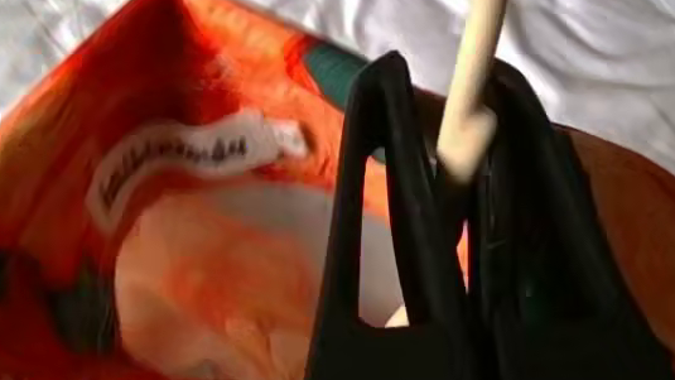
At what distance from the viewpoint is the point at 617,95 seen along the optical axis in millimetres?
533

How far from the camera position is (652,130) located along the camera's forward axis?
0.52 metres

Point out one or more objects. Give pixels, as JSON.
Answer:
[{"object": "white neck label", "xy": [183, 157]}, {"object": "shirt", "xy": [63, 308]}]

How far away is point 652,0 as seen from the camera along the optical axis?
0.56 m

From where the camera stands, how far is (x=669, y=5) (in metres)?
0.56

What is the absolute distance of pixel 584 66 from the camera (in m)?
0.54

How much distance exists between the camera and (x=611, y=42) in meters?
0.55

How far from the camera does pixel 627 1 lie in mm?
565

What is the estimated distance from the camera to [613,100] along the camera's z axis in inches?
20.92
